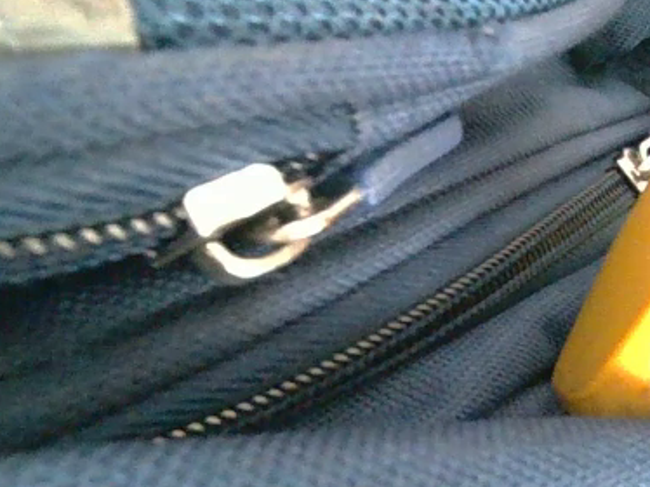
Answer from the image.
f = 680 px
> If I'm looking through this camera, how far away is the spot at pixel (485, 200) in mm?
105
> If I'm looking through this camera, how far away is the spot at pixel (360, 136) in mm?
75
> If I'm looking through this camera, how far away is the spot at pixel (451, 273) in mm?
98
